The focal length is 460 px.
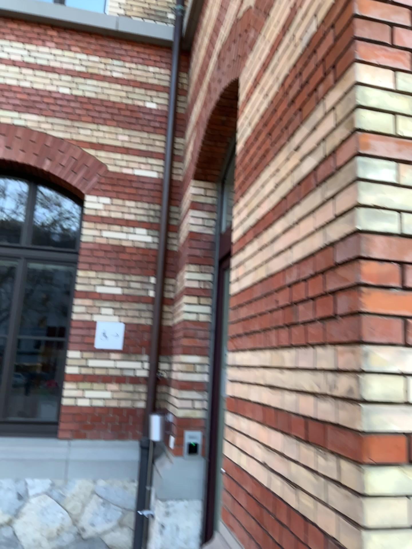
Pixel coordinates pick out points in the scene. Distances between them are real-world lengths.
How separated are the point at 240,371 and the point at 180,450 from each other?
1951 mm

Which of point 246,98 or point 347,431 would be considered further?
point 246,98

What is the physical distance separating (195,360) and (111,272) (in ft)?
4.45

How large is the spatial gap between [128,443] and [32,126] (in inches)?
128

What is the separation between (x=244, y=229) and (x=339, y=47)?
99 centimetres

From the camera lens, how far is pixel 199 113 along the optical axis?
12.3ft

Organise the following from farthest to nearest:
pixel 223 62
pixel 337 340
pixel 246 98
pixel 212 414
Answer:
pixel 212 414 > pixel 223 62 > pixel 246 98 > pixel 337 340

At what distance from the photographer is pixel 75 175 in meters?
4.65

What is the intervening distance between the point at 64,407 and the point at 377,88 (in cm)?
385

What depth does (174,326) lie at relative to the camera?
394 centimetres

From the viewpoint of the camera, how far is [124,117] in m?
4.86

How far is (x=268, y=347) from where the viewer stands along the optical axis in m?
1.73

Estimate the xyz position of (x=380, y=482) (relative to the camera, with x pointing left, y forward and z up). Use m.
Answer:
(-0.41, 1.08, -0.50)

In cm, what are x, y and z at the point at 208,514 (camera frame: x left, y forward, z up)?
(-2, 346, -186)

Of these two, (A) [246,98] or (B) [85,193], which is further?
(B) [85,193]

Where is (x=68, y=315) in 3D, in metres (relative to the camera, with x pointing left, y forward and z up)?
(1.35, 4.55, -0.46)

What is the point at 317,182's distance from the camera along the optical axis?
4.80ft

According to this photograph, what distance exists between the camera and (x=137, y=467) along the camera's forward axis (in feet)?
13.3

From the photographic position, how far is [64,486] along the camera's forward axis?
13.0ft

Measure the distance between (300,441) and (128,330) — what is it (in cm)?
321

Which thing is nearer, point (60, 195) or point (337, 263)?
point (337, 263)

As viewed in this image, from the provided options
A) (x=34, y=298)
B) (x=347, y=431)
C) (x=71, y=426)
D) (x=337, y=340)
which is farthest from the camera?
(x=34, y=298)

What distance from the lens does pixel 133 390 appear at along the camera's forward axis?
4.35 metres
